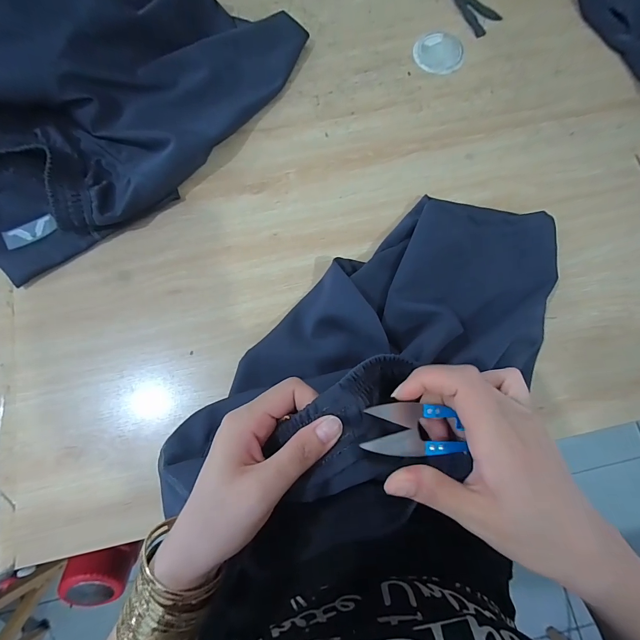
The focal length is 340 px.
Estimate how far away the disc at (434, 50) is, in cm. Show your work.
Edges: (412, 53), (463, 53)
Real span ≈ 6.8 cm
Span in the image = 463 - 412 = 51 px
Distance from the camera = focal length * real span / span in the image = 340 * 6.8 / 51 = 45.3 cm
